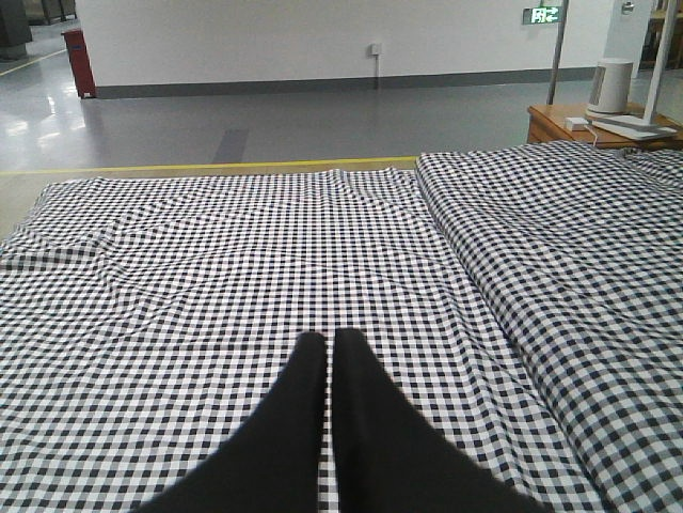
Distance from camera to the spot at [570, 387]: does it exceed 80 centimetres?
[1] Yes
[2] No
2
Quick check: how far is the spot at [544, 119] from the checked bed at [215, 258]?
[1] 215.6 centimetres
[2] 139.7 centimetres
2
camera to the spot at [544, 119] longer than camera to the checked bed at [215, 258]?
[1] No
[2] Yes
2
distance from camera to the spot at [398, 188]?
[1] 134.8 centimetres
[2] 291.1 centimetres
1
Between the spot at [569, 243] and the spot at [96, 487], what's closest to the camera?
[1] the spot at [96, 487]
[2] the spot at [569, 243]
1
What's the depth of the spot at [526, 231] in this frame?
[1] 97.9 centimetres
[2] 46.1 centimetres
1
